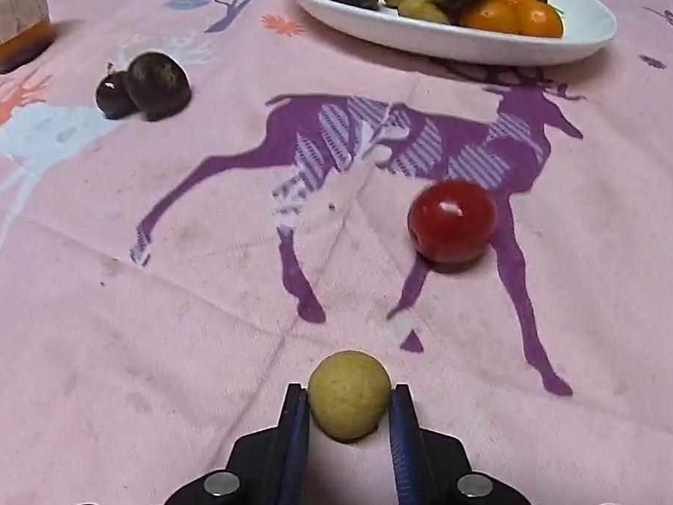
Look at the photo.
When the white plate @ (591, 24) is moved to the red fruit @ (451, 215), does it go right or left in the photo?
Left
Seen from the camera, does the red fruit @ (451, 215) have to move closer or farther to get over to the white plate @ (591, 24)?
Farther
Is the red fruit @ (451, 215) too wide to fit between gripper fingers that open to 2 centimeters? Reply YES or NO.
YES
